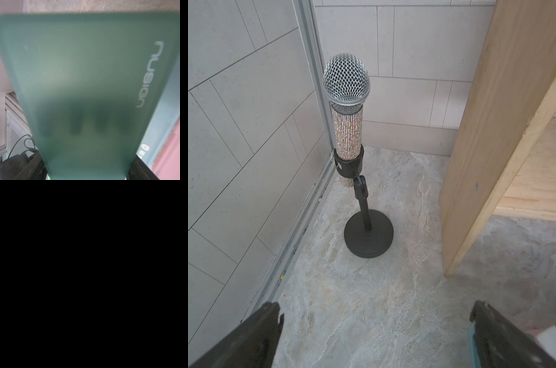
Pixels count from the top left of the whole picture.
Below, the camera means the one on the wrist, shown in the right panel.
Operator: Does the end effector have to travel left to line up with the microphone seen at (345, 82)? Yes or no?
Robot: yes
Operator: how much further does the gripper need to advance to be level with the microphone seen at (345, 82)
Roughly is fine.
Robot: 18 centimetres
